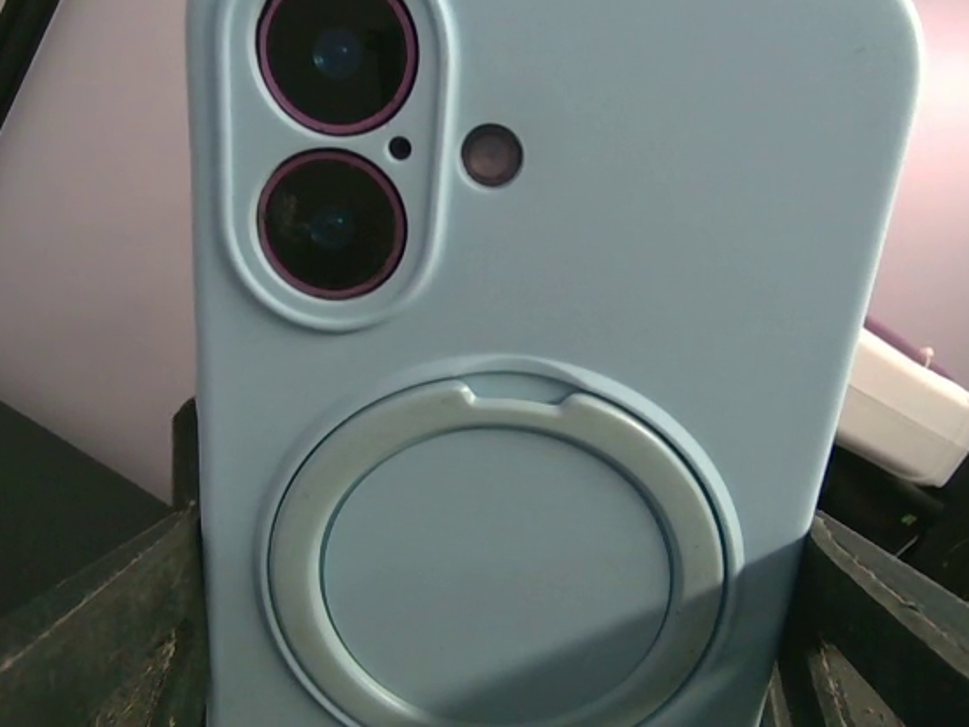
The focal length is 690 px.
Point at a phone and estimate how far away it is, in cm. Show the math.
Location: (544, 166)
Opposite edges: (196, 307), (863, 307)
Size in pixels = 863 - 196 = 667 px
Physical size ~ 7.8 cm
Distance from the camera = focal length * physical size / size in pixels = 690 * 7.8 / 667 = 8.1 cm
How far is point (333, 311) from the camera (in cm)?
7.9
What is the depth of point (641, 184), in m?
0.076
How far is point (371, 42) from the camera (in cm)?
7.3
